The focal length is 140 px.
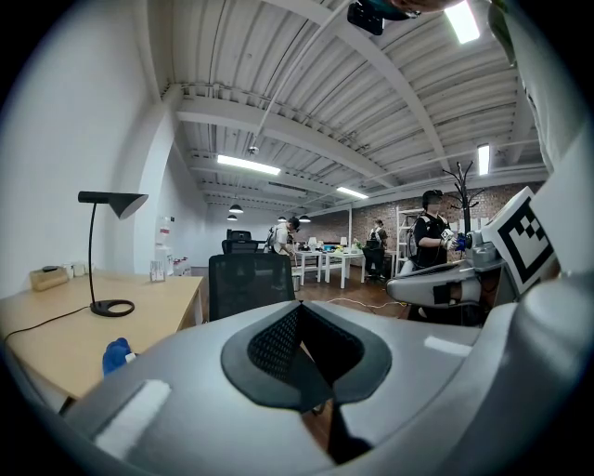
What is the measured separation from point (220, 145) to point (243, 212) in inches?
111.83

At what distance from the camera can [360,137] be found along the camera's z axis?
7.284 ft

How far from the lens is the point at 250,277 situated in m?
0.767

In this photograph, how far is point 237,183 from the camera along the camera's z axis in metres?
4.550

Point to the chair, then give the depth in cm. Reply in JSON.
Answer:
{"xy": [249, 284], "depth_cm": 75.0}

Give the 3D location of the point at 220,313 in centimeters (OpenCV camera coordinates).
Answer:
(-39.6, 41.7, 61.2)

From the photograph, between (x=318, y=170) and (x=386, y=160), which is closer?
(x=386, y=160)

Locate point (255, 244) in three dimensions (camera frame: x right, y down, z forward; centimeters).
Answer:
(-61.3, 16.0, 202.1)

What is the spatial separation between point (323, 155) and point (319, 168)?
1283 millimetres

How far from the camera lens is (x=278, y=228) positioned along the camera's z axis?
8.298ft

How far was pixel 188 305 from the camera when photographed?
52.0 cm

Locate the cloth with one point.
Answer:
[116, 354]

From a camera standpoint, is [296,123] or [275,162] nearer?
[296,123]

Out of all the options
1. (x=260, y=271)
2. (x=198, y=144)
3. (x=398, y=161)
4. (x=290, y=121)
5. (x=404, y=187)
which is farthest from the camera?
(x=404, y=187)

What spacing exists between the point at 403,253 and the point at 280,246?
354.3 cm

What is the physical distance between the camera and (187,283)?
0.767m

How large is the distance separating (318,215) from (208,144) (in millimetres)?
4616

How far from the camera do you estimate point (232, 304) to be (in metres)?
0.663

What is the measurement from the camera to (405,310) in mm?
1760
